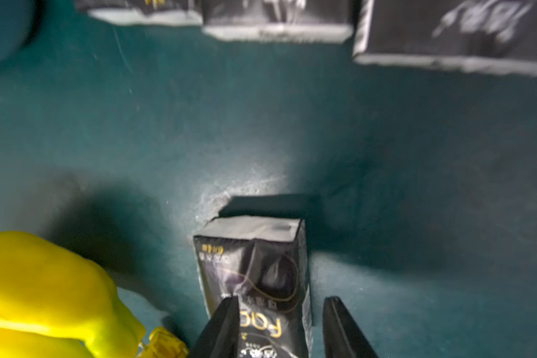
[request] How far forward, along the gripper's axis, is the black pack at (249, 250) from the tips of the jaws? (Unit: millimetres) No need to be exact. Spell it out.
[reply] Eleven millimetres.
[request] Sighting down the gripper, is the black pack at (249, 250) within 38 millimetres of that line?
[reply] Yep.
